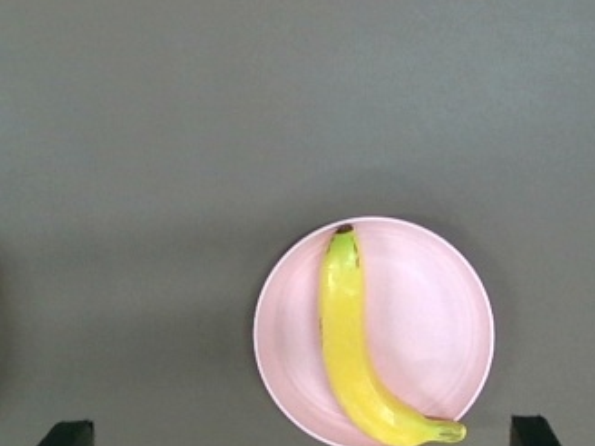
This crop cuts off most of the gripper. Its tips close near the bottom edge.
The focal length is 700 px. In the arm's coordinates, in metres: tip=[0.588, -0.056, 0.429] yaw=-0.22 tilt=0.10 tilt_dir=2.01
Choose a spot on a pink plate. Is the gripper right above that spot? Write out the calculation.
Pink plate: pixel (443, 318)
Where the gripper would land: (361, 227)
Gap right in the image ≈ 0.068 m
Gap up in the image ≈ -0.078 m
Image right, in the arm's axes = (cos(yaw), sin(yaw)) = (cos(-0.22), sin(-0.22)) = (0.976, -0.218)
Image up, in the arm's axes = (-sin(yaw), cos(yaw)) = (0.218, 0.976)
Move = gap right × image right + gap up × image up = 0.068 × (0.976, -0.218) + (-0.078) × (0.218, 0.976) = (0.049, -0.091) m
New position = tip + move = (0.588, -0.056) + (0.049, -0.091) = (0.637, -0.147) m
Distance to move = √(0.049² + (-0.091)²) = 0.103 m
Lined up (within 0.02 m)? 0.103 ≥ 0.02, so no
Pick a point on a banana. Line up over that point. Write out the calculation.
Banana: pixel (360, 345)
Where the gripper would land: (361, 227)
Gap right in the image ≈ -0.001 m
Gap up in the image ≈ -0.095 m
Image right, in the arm's axes = (cos(yaw), sin(yaw)) = (cos(-0.22), sin(-0.22)) = (0.976, -0.218)
Image up, in the arm's axes = (-sin(yaw), cos(yaw)) = (0.218, 0.976)
Move = gap right × image right + gap up × image up = -0.001 × (0.976, -0.218) + (-0.095) × (0.218, 0.976) = (-0.022, -0.093) m
New position = tip + move = (0.588, -0.056) + (-0.022, -0.093) = (0.566, -0.149) m
Distance to move = √((-0.022)² + (-0.093)²) = 0.096 m
Lined up before moving (within 0.02 m)? 0.096 ≥ 0.02, so no
